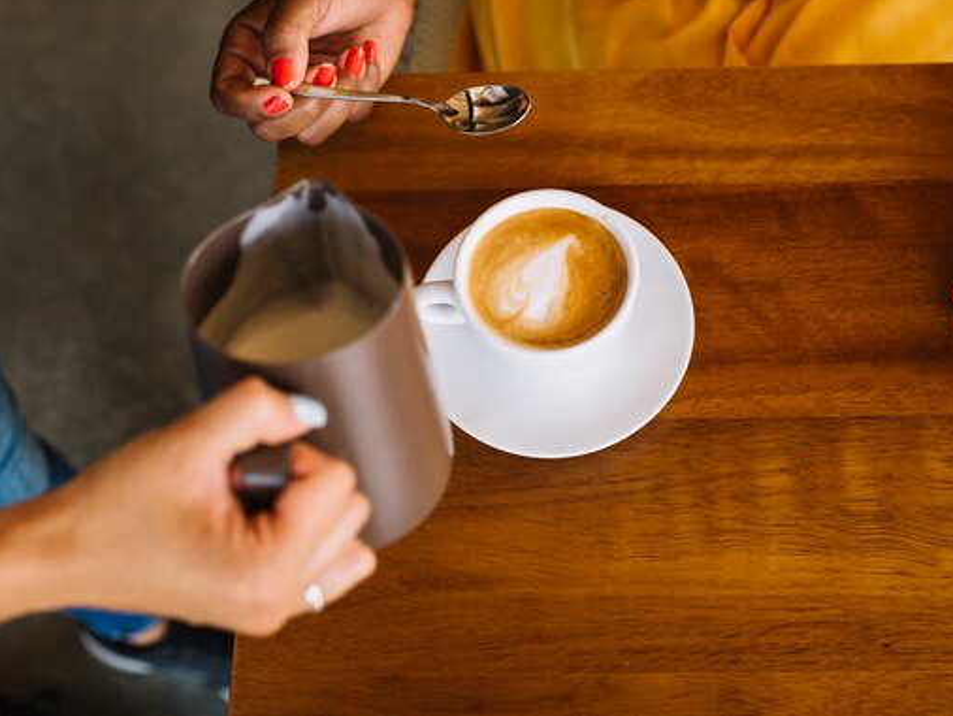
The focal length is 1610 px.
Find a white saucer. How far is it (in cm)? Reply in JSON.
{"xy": [571, 396], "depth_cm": 81.5}
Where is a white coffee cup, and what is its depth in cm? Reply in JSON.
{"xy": [466, 309], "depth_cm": 79.4}
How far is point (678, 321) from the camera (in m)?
0.828
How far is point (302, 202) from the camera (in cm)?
67.8
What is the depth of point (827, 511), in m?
0.791
